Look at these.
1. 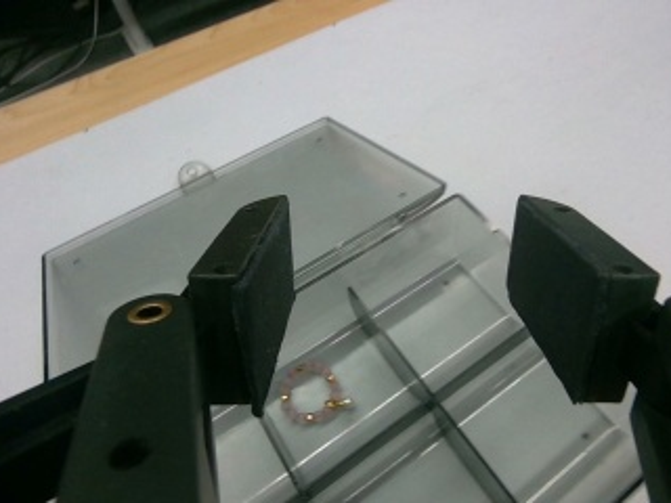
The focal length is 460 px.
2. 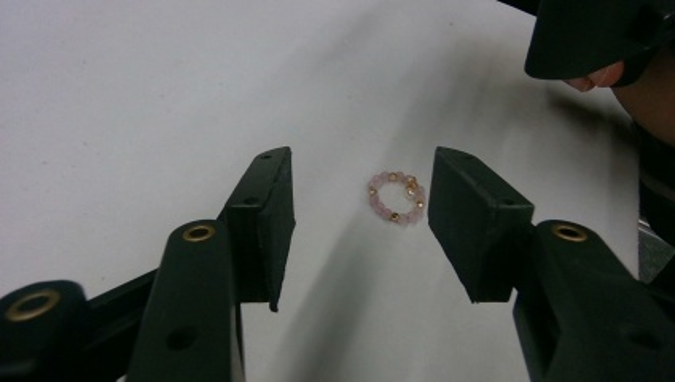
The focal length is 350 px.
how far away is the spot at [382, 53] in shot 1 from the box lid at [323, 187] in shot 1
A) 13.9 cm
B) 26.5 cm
A)
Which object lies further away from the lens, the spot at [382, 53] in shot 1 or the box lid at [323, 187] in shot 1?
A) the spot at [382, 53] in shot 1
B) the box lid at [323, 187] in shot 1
A)
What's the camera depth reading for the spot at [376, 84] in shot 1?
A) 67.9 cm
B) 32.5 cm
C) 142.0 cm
B)
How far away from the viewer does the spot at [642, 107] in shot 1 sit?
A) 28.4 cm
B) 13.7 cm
A)
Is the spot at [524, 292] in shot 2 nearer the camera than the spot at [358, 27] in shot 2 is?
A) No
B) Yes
B)
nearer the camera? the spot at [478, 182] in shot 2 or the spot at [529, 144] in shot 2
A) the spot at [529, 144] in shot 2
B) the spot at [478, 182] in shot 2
B)
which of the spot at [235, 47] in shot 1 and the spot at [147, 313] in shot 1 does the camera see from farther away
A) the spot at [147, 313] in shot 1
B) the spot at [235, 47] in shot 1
B)
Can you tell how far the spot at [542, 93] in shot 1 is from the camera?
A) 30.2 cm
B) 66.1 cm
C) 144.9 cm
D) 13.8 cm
A)
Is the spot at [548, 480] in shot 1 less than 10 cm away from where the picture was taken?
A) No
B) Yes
A)
